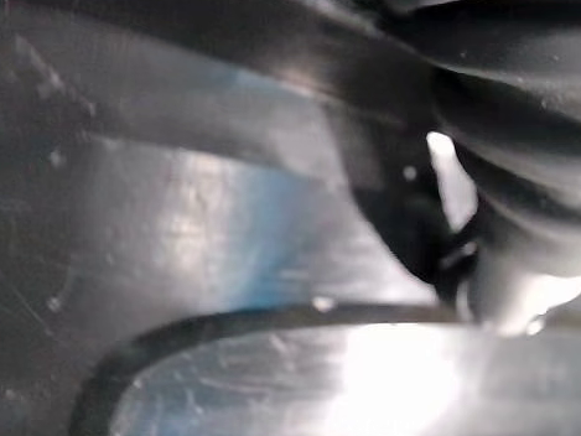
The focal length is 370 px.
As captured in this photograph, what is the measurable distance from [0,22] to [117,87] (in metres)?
0.021

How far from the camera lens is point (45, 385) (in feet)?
0.275

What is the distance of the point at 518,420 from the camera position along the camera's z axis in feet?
0.362

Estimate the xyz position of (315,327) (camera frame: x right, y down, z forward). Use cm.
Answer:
(0.6, 2.8, 9.4)

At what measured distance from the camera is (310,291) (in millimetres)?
93

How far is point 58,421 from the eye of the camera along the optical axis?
3.34 inches

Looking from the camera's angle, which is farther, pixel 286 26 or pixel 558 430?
pixel 558 430

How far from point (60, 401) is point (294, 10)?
0.316 feet

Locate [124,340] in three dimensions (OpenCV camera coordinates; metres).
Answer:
(-0.037, 0.028, 0.086)

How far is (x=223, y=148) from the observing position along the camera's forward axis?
0.085 m

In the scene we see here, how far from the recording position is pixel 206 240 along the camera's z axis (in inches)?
3.42

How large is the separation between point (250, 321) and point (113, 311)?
0.030m

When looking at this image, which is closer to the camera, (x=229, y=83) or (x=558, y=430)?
(x=229, y=83)

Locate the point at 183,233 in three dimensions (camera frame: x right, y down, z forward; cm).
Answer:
(-2.4, 0.4, 8.6)

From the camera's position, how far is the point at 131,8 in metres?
0.077

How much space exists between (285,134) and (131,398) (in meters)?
0.070

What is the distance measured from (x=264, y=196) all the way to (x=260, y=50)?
0.030m

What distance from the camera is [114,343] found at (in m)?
0.086

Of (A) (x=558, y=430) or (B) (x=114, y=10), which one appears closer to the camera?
(B) (x=114, y=10)

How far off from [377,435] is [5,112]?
0.375ft

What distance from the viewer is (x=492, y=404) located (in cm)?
10.7
